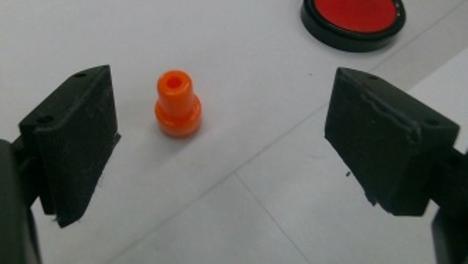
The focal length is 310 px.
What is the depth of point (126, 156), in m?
0.17
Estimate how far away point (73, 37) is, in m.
0.21
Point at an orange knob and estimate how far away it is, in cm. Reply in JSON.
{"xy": [177, 104], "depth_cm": 15.2}
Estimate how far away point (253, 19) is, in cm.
22.2
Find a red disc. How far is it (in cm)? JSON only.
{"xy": [355, 4], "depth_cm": 21.2}
